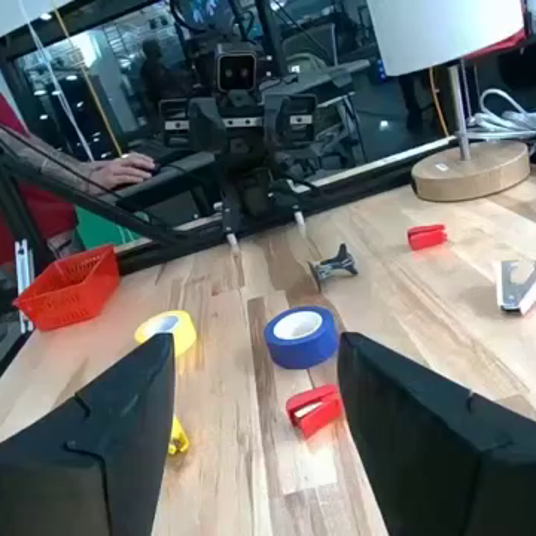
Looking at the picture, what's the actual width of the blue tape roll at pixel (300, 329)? about 6 cm
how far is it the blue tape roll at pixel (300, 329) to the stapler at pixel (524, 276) about 20 cm
